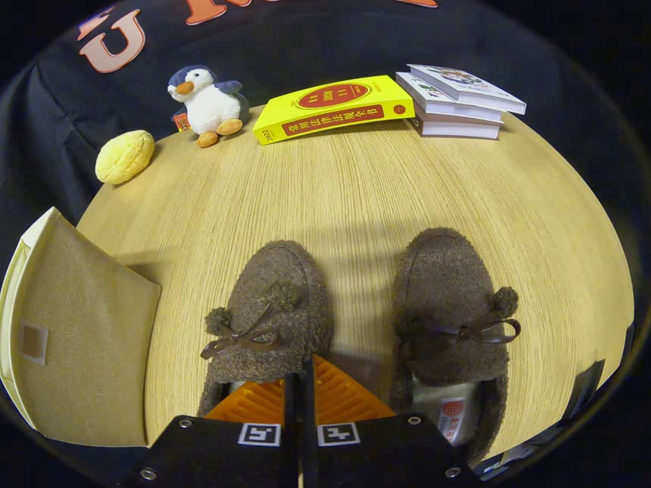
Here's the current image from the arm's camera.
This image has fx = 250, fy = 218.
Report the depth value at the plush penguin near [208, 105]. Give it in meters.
Maybe 0.378 m.

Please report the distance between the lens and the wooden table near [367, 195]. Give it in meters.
About 0.276 m.

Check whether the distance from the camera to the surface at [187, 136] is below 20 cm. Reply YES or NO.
NO.

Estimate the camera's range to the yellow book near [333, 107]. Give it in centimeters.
I'd say 31.9 cm.

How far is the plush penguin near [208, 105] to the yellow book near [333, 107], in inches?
Best guess: 10.2 in.

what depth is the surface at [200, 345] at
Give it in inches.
8.0 in or so.

